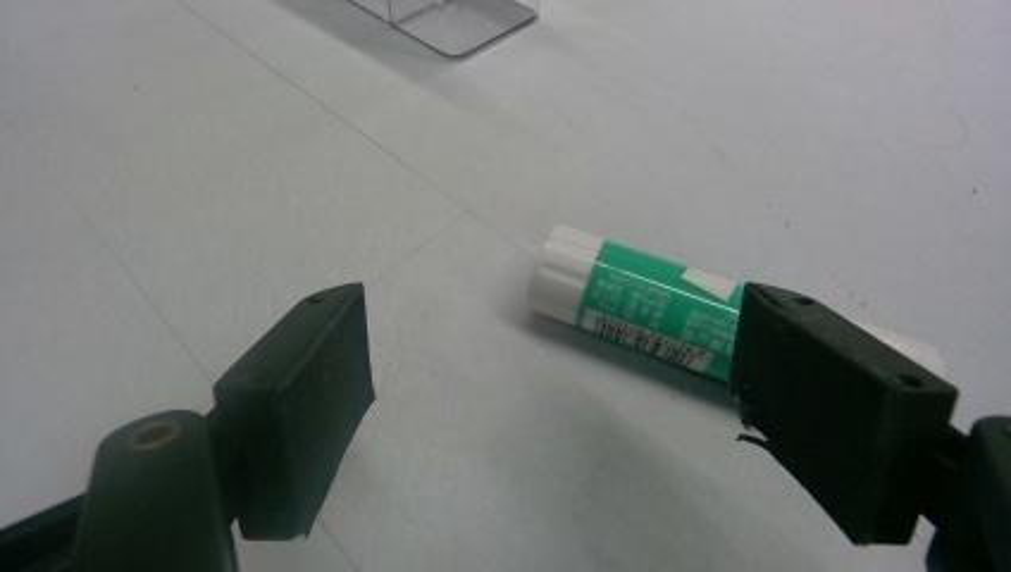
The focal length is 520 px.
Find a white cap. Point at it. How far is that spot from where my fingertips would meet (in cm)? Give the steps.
Where the fingertips would meet: at (545, 315), depth ≈ 11.2 cm
White cap: at (566, 256), depth ≈ 13.8 cm
Ahead = object depth - fingertip depth = 13.8 - 11.2 = 2.6 cm
Right of the fingertips ≈ 0.7 cm
Down from the fingertips ≈ -1.4 cm
Distance = √(ahead² + right² + down²) = √(2.6² + 0.7² + (-1.4)²) = 3.0 cm
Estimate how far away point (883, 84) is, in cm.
22.4
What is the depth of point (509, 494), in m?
0.126
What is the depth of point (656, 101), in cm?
21.3
